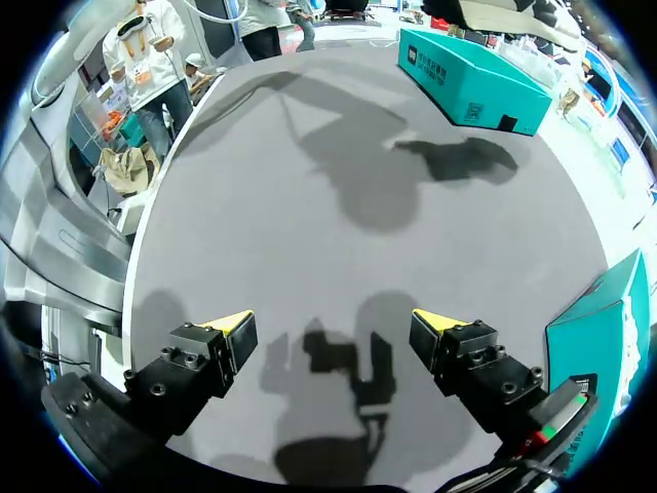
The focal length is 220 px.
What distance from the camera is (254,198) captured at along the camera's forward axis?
29.2 cm

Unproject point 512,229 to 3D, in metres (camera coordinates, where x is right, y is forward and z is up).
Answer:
(0.264, 0.240, 0.010)

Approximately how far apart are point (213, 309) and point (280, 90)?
1.675 ft

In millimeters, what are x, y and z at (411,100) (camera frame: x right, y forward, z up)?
(174, 395, 304)

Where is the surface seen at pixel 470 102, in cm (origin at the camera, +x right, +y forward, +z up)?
(26.1, 29.4, 25.5)

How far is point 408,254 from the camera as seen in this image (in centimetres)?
23.9

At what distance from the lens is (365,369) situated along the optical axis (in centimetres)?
18.7

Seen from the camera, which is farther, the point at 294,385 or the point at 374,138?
the point at 374,138

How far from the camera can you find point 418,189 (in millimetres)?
280

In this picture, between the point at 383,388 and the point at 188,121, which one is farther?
the point at 188,121

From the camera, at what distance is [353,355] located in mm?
195

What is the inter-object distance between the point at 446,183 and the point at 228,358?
0.323 meters

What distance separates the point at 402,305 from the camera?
0.701 feet

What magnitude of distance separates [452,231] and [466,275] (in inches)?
2.35

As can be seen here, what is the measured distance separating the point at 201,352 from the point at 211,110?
626 millimetres

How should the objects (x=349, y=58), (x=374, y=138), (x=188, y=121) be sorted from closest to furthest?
1. (x=374, y=138)
2. (x=188, y=121)
3. (x=349, y=58)

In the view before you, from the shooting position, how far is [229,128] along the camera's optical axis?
1.283ft

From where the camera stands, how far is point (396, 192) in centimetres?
28.0

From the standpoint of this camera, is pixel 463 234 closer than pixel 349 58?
Yes

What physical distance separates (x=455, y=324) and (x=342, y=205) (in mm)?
215

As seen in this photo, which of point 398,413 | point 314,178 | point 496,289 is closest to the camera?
point 398,413

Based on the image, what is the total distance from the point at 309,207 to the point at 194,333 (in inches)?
8.91

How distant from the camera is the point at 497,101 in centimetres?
27.8
